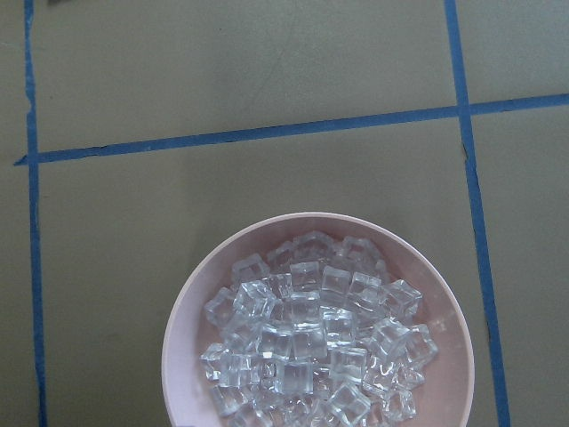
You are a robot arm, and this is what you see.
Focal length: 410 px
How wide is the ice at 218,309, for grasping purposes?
About 2.0 centimetres.
